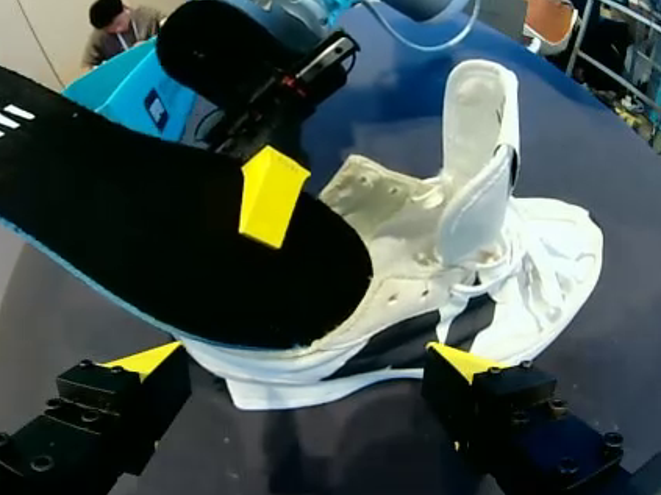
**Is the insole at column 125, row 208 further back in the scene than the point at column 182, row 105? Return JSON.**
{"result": false}

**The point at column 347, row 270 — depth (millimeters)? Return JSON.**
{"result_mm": 168}

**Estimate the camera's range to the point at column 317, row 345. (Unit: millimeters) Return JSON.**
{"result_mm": 142}

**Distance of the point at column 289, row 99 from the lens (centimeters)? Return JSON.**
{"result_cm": 16.9}

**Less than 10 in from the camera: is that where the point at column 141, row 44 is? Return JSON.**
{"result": false}

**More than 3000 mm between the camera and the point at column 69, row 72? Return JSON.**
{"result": false}

